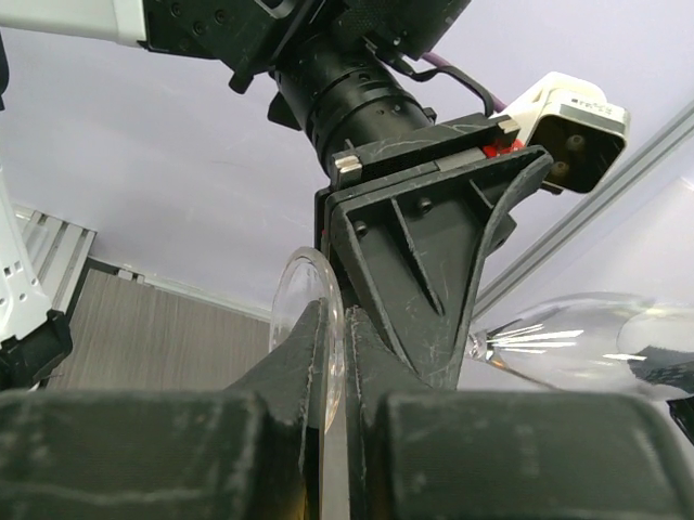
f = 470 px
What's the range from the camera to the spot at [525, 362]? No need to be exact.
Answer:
Around 19 cm.
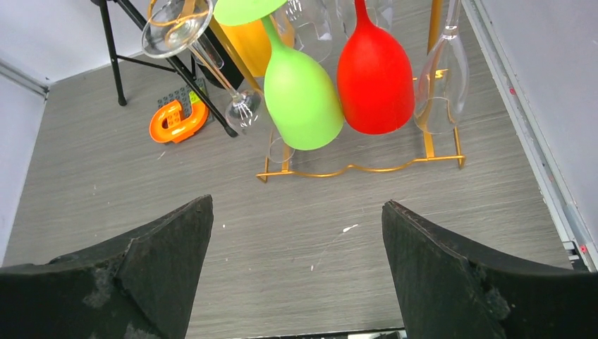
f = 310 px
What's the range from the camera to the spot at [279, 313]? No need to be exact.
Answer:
Around 49 cm.
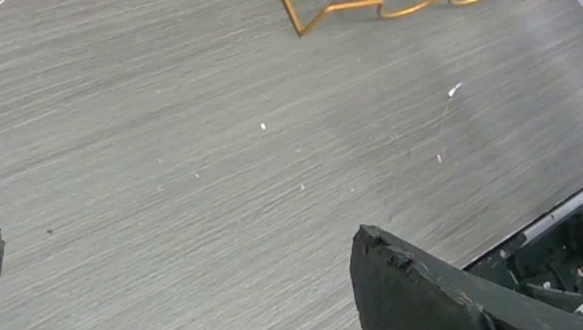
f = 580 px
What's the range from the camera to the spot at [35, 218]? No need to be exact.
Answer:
Around 39 cm.
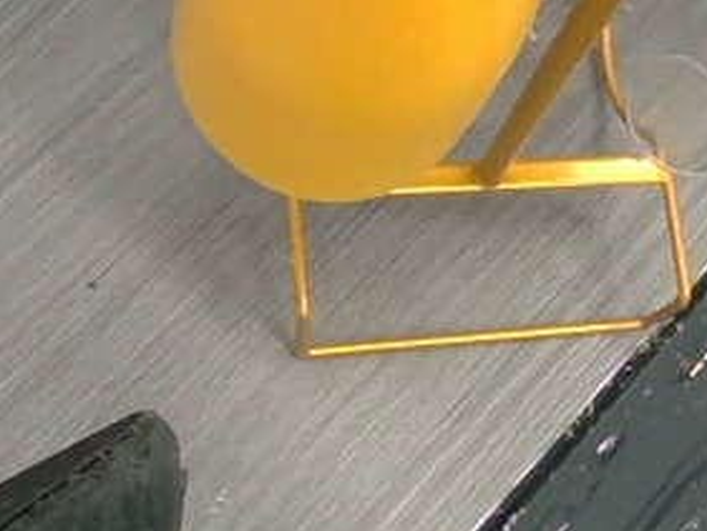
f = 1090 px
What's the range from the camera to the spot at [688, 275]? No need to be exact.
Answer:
Around 46 cm.
